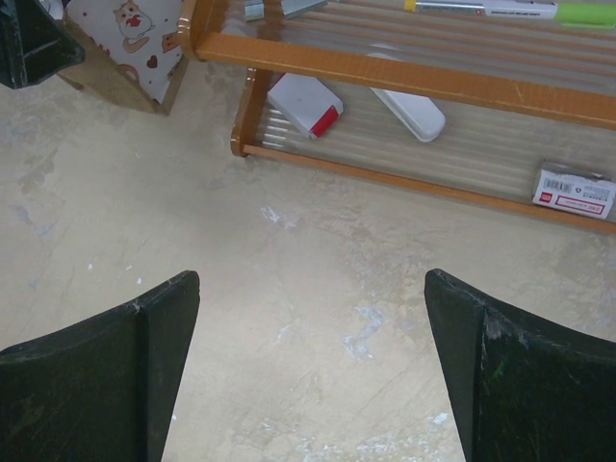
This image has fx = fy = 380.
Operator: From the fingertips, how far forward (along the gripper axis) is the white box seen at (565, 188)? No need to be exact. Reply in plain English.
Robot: To be level with the white box seen at (565, 188), the gripper must still advance 18cm.
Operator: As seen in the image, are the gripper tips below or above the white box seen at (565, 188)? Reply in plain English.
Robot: In the image, the gripper tips are below the white box seen at (565, 188).
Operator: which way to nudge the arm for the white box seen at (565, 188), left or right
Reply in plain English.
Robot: From the hand's current position, the white box seen at (565, 188) is to the right.
